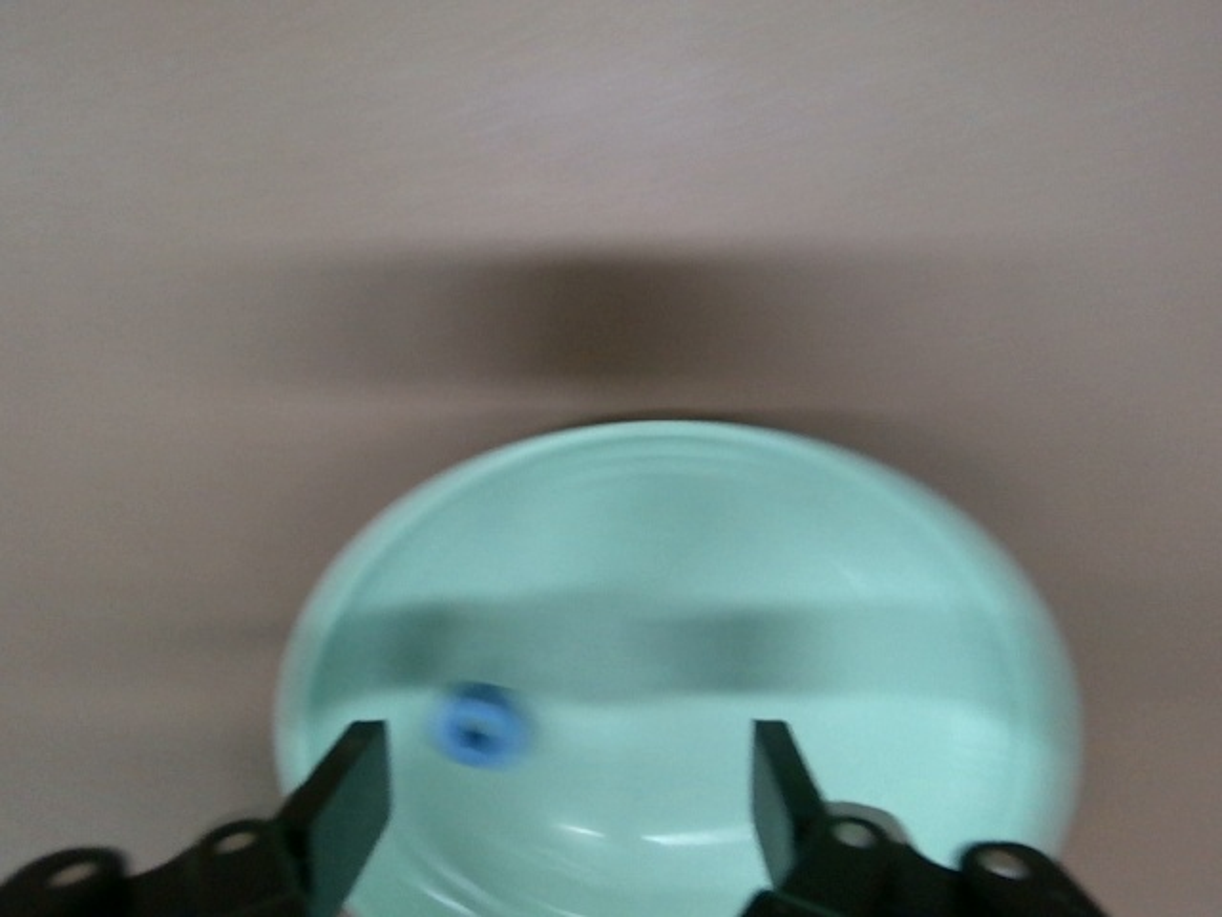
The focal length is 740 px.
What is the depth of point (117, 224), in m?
0.179
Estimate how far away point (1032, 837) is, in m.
0.201
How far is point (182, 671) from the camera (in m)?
0.221
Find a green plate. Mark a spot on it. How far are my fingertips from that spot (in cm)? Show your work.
Where the fingertips would meet: at (570, 746), depth ≈ 16.4 cm
Green plate: at (587, 602), depth ≈ 20.4 cm
Forward = object depth - fingertip depth = 20.4 - 16.4 = 4.0 cm
Right of the fingertips ≈ 0.2 cm
Down from the fingertips ≈ -2.5 cm
Distance = √(forward² + right² + down²) = √(4.0² + 0.2² + (-2.5)²) = 4.7 cm
